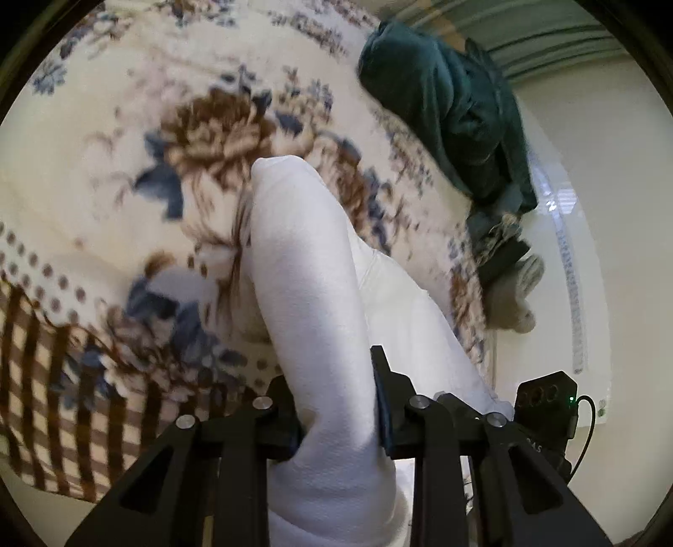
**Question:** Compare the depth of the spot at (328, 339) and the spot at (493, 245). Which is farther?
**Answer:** spot at (493, 245)

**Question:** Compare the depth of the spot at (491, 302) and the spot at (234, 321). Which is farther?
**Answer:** spot at (491, 302)

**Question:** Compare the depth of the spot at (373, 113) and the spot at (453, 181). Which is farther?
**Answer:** spot at (453, 181)

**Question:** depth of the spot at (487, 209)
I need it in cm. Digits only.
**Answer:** 72.3

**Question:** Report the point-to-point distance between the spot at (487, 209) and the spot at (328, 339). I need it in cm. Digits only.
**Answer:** 84.8

